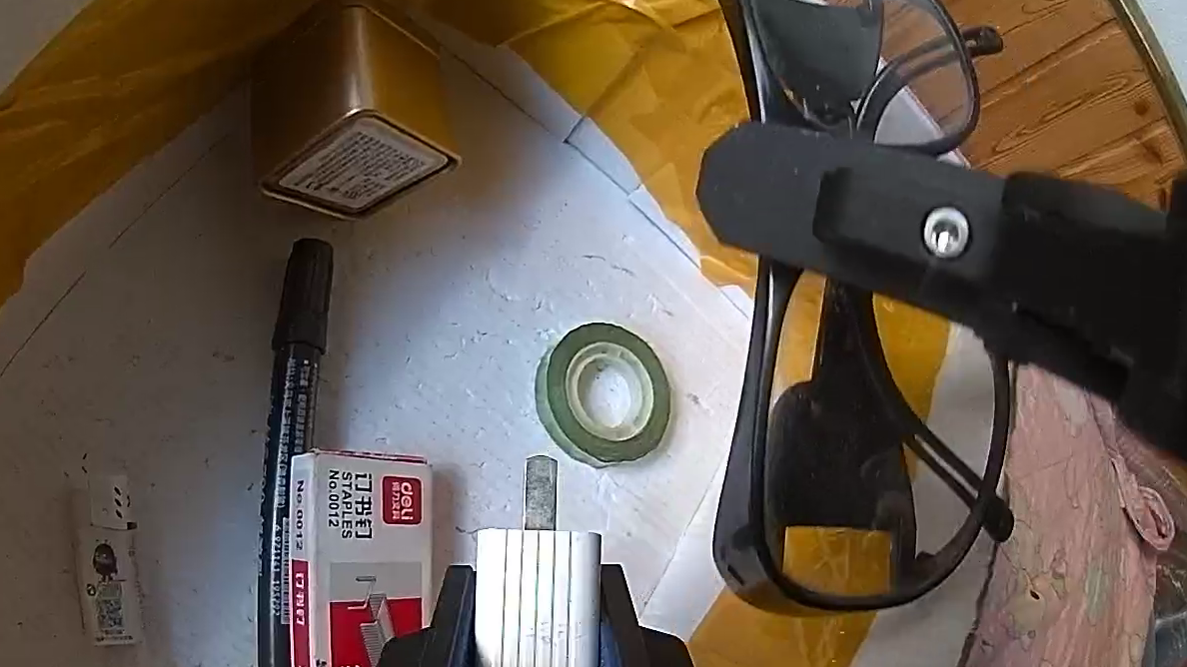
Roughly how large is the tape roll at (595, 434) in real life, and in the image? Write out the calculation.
Real size: about 5.0 cm
Opposite edges: (602, 323), (602, 465)
Apparent size = 465 - 323 = 142 px
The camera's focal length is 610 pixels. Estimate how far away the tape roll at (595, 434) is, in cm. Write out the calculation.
Distance from the camera = focal length * real size / apparent size = 610 * 5.0 / 142 = 21.5 cm
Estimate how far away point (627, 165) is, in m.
0.226
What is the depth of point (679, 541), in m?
0.218
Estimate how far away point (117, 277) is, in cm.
15.6
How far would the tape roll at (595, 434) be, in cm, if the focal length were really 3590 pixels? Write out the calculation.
Distance from the camera = focal length * real size / apparent size = 3590 * 5.0 / 142 = 126.4 cm
